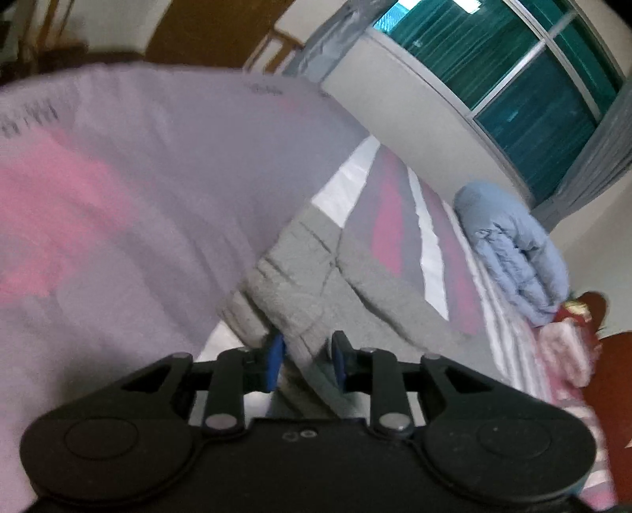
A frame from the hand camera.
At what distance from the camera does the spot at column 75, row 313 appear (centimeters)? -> 10.5cm.
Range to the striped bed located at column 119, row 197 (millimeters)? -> 160mm.
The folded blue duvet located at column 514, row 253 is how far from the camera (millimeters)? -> 818mm.
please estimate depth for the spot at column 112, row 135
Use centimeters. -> 18.4cm.
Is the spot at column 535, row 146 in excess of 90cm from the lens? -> Yep.
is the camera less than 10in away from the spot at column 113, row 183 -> Yep.
